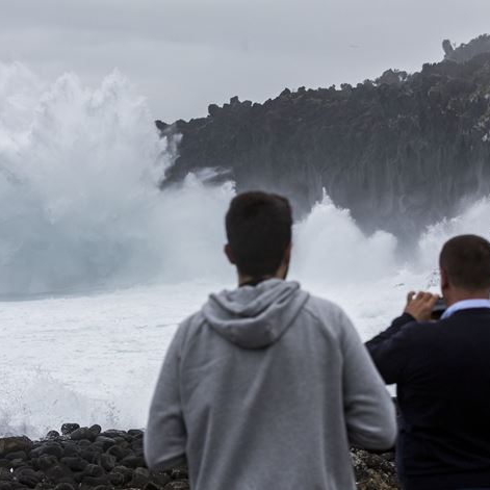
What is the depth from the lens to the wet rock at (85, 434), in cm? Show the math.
Opposite edges: (69, 436), (101, 429)
Physical span across the view ≈ 37.6 cm
Apparent span = √((101 - 69)² + (436 - 429)²) = 33 px
Focal length ≈ 930 px
Depth = focal length · physical span / apparent span = 930 · 37.6 / 33 = 1059.6 cm
